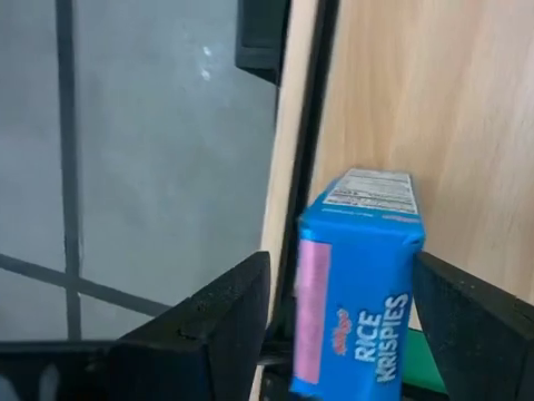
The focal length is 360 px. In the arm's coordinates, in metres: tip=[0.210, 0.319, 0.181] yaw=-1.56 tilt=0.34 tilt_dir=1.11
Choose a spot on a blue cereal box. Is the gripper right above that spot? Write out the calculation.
Blue cereal box: at (362, 227)
Where the gripper would land: (348, 257)
Offset right in the picture ≈ 0.003 m
Offset up in the picture ≈ 0.010 m
Picture right, in the arm's axes = (cos(yaw), sin(yaw)) = (cos(-1.56), sin(-1.56)) = (0.011, -1.000)
Picture up, in the arm's axes = (-sin(yaw), cos(yaw)) = (1.000, 0.011)
Move = offset right × picture right + offset up × picture up = 0.003 × (0.011, -1.000) + 0.010 × (1.000, 0.011) = (0.010, -0.003) m
New position = tip + move = (0.210, 0.319) + (0.010, -0.003) = (0.220, 0.316) m
Distance to move = √(0.010² + (-0.003)²) = 0.010 m
Lined up (within 0.02 m)? 0.010 < 0.02, so yes
